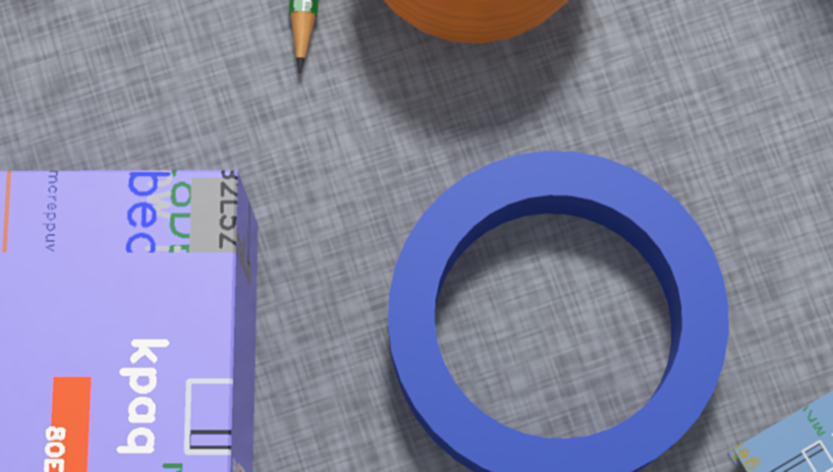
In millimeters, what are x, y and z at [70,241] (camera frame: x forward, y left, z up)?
(494, 99, -2)

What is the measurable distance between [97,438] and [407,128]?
0.154m

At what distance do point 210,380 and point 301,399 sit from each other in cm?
7.0

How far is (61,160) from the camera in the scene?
0.568 m

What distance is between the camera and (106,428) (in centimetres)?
48.1

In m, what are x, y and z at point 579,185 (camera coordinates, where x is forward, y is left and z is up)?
(0.541, -0.051, 0.016)

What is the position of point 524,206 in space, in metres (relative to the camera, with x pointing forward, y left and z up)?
(0.551, -0.034, 0.009)

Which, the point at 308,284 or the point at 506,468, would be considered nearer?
the point at 506,468

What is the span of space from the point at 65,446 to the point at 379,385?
11.1cm

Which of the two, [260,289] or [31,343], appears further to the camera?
[260,289]

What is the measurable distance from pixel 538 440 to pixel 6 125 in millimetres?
204

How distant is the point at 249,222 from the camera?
0.535m

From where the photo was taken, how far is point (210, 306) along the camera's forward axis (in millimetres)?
489

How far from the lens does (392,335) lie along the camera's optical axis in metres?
0.530

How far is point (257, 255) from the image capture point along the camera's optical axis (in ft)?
1.840

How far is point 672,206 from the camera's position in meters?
0.540

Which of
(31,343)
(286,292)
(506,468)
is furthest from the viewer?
(286,292)

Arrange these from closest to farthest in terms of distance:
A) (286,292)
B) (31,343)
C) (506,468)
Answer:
(31,343)
(506,468)
(286,292)

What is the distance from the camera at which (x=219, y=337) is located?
487mm

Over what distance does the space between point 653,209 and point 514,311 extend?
56 mm

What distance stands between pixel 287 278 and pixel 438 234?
2.16 inches

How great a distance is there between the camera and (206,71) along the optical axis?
0.576 meters
